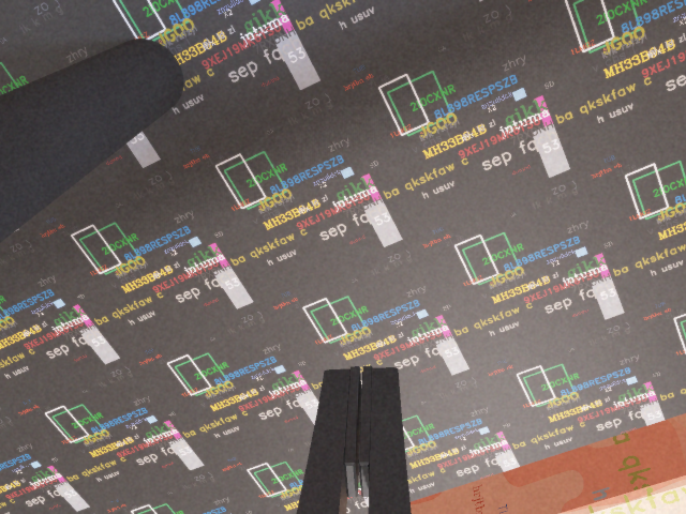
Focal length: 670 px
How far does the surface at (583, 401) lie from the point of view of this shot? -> 98.2 cm
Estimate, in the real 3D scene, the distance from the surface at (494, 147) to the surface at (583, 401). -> 42.5 cm
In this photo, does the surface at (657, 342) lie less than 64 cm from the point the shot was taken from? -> no
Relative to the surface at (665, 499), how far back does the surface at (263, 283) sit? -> 72.3 cm
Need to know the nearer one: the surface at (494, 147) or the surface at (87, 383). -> the surface at (494, 147)
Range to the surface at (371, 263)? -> 90.9 cm
